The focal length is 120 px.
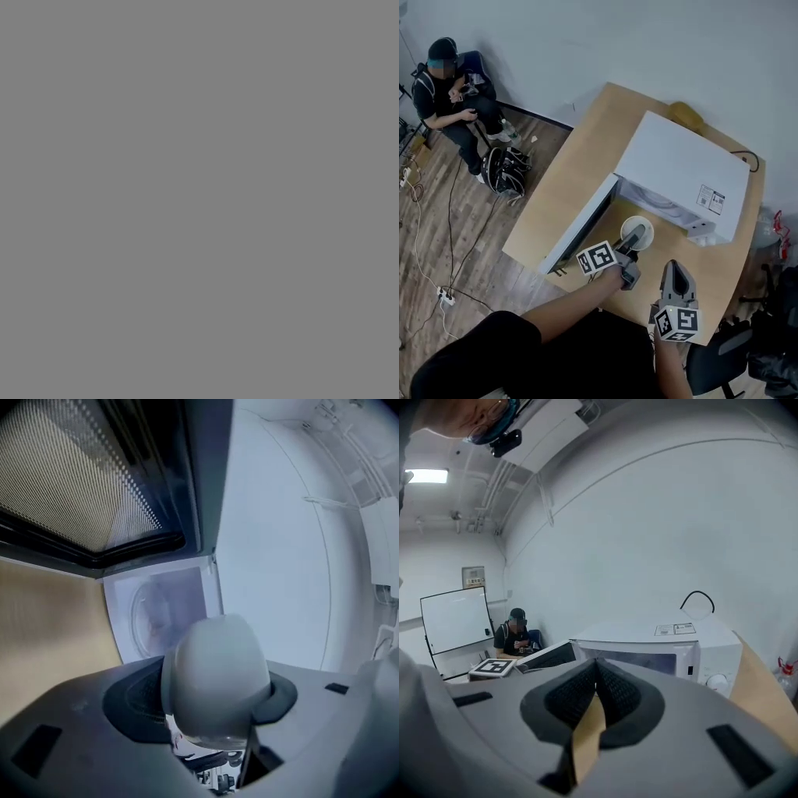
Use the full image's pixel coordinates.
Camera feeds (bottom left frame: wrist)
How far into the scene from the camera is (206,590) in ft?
0.635

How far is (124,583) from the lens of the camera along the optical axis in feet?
0.691

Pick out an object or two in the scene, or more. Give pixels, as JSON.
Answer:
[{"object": "meshed door", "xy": [64, 484]}, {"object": "bowl", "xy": [215, 672]}]

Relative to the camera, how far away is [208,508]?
7.9 cm

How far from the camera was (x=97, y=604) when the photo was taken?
0.188 meters

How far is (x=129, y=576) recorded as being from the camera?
186mm

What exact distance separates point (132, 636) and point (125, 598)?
0.267 feet

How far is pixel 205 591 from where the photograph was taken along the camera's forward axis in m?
0.194

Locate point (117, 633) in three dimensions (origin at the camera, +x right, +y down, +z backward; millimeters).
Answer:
(-166, 71, -208)

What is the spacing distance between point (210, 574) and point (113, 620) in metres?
0.207

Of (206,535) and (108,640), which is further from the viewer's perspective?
(108,640)

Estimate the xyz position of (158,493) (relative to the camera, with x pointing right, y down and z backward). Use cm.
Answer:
(-2.9, -7.5, -6.5)

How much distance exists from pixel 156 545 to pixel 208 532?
69 millimetres

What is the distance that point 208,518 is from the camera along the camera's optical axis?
91 millimetres

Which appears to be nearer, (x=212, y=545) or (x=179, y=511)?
(x=179, y=511)

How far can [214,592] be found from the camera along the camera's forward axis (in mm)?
193

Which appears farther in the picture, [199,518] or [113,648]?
[113,648]

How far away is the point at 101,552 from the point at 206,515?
143 millimetres
